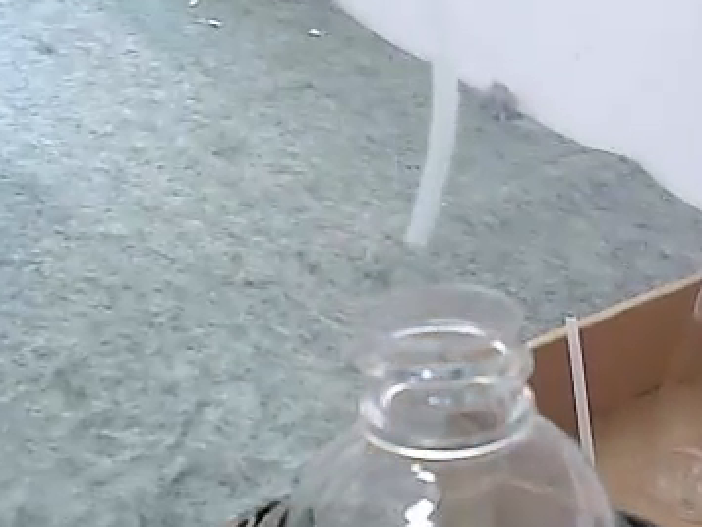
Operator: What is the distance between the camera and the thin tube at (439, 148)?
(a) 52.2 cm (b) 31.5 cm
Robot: a
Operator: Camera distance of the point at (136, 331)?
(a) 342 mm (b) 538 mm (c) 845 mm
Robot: a
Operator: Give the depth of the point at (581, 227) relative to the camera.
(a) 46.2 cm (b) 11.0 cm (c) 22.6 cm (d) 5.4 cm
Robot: a
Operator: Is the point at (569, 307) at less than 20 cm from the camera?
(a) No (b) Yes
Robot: a
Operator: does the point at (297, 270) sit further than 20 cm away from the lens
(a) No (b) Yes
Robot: b
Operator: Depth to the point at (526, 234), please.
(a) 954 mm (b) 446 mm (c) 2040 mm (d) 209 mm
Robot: b
